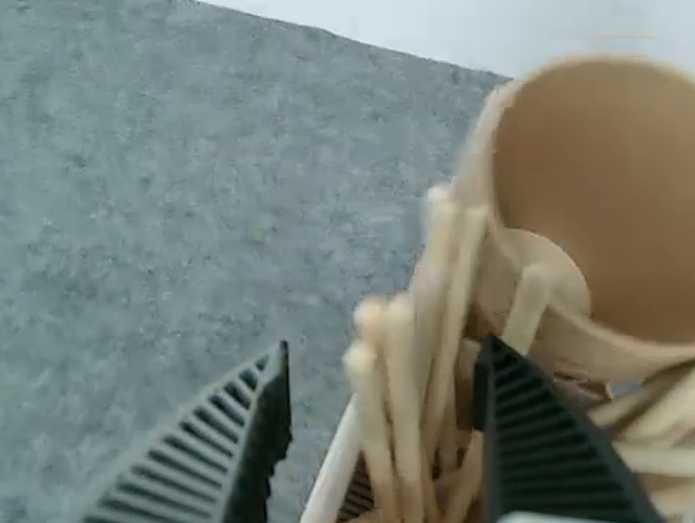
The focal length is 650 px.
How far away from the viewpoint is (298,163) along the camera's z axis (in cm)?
31.3

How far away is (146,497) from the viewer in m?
0.09

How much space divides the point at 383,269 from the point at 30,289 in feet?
0.50

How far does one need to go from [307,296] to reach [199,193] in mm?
70

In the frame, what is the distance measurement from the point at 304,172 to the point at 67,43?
0.13 metres

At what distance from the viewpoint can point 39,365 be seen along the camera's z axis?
0.27 meters

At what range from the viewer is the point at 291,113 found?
320 mm

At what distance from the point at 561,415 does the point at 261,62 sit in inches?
10.54

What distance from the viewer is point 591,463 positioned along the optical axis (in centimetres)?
9.1

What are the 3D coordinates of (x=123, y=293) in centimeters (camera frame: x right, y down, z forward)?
(-9.7, 1.4, 28.1)

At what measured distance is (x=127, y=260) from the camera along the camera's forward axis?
11.25 inches

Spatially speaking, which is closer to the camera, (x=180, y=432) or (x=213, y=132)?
(x=180, y=432)

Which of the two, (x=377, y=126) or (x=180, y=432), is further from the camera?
(x=377, y=126)

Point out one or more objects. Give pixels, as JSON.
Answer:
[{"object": "top cup", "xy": [638, 207]}]

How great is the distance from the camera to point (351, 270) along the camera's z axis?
299 mm

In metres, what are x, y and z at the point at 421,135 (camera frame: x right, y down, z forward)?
(0.037, -0.064, 0.325)

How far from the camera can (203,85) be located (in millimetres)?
318
